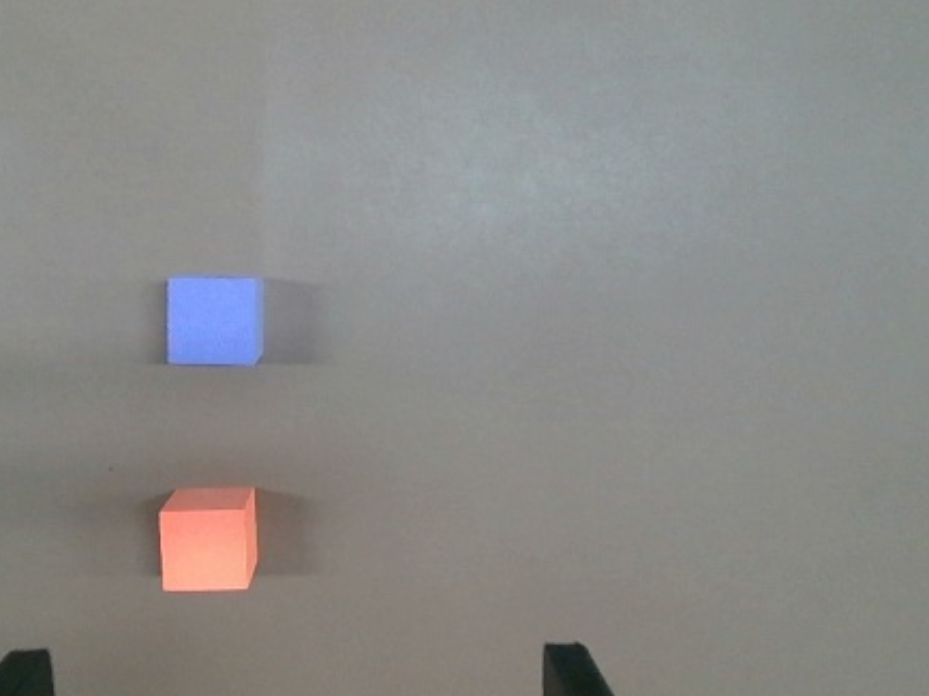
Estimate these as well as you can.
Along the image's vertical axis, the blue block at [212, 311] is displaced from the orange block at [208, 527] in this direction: up.
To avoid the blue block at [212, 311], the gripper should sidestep right.
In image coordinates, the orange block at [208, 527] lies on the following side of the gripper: left.
